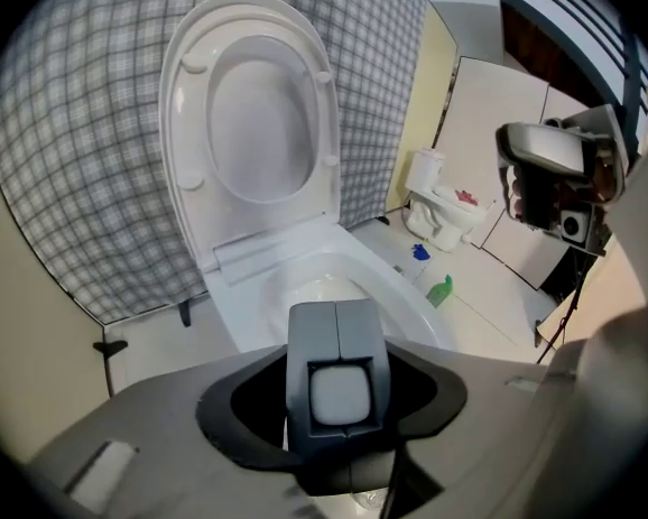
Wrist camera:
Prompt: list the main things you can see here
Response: Two toilets, checked fabric panels, bottle on floor, another handheld device

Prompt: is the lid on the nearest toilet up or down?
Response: Up

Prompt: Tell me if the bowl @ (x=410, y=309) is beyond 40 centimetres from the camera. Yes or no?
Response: No

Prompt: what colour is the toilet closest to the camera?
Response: White

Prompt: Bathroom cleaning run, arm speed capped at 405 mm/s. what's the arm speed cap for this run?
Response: The arm speed is capped at 405 mm/s.

